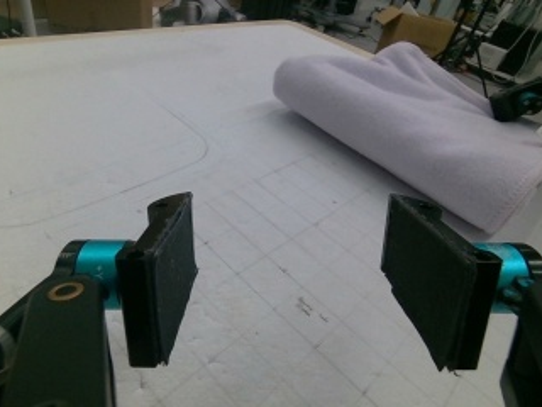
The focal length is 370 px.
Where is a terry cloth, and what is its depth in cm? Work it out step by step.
Position in the image: (387, 102)
Edges: (289, 59), (540, 182)
Size in pixels = sqrt((540 - 289)^2 + (182 - 59)^2) = 280 px
Physical size ≈ 18.3 cm
Distance from the camera = focal length * physical size / size in pixels = 370 * 18.3 / 280 = 24.2 cm
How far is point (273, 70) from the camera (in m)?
0.391
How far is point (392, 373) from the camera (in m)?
0.148
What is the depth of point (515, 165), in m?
0.211
